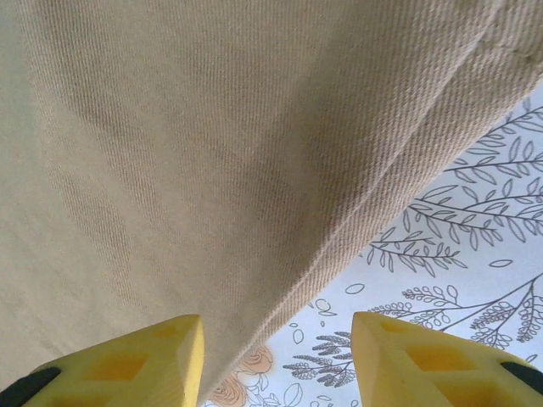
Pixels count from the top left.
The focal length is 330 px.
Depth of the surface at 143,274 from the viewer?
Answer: Approx. 17.4 centimetres.
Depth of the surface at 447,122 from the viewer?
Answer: Approx. 8.6 centimetres.
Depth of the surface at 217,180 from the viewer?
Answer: Approx. 12.9 centimetres.
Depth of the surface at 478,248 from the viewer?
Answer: Approx. 9.9 centimetres.
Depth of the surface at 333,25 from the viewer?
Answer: Approx. 9.0 centimetres.
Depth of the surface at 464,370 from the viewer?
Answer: Approx. 6.1 centimetres.
